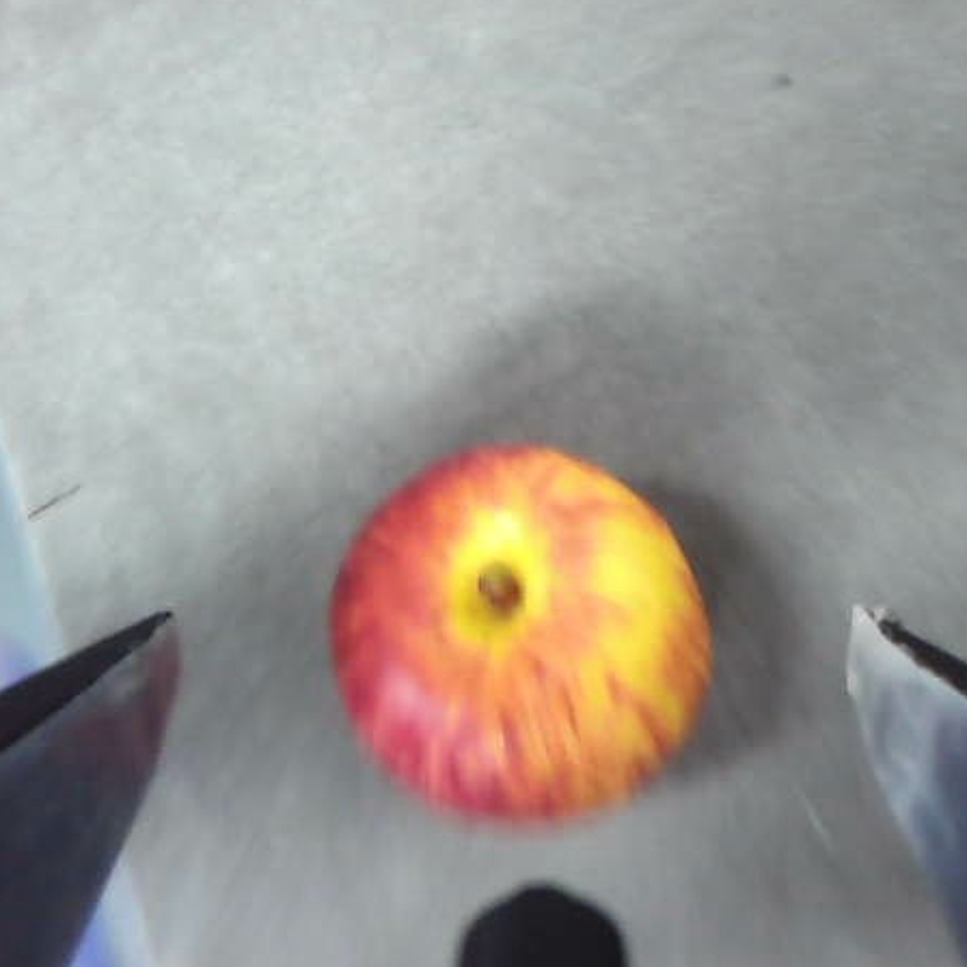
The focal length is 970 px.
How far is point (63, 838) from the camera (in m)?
0.099
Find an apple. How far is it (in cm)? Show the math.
Pixel: (521, 631)
Edges: (465, 455), (573, 814)
Span in pixels = √((573 − 465)² + (814 − 455)²) = 375 px
True span ≈ 6.9 cm
Distance = focal length × true span ÷ span in pixels = 970 × 6.9 ÷ 375 = 17.8 cm
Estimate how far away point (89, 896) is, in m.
0.105
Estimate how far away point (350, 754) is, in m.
0.241
